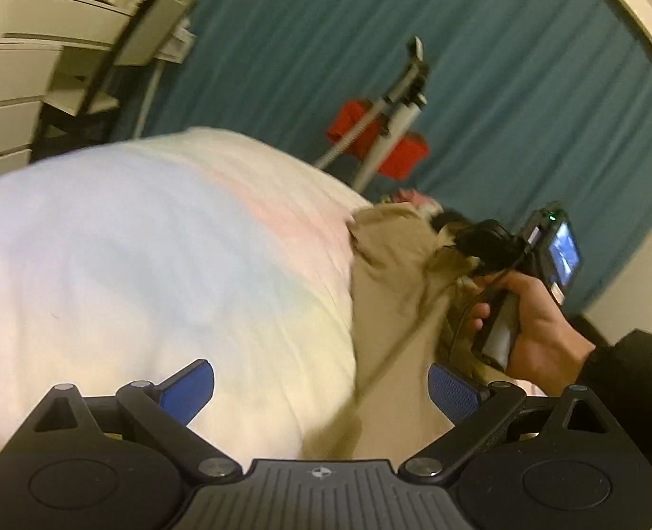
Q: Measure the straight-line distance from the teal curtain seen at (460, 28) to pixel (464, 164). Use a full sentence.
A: In the real scene, the teal curtain seen at (460, 28) and pixel (464, 164) are separated by 0.72 m, point to point.
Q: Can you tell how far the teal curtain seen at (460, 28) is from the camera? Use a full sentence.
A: The range from the camera to the teal curtain seen at (460, 28) is 1.37 m.
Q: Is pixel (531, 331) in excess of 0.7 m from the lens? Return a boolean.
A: False
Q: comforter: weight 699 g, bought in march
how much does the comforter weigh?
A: 699 g
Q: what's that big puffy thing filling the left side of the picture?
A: a pastel-coloured comforter
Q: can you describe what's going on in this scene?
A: it's a tilted view of a bedroom-like space, with a pastel comforter and some tan fabric in front of a long curtain. on the right, someone's hand holds a dark handheld device with a lit screen. white drawers and a dark-framed chair sit in the upper left, and black gripper parts run along the bottom.
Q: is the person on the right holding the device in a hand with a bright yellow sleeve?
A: no, the sleeve is black
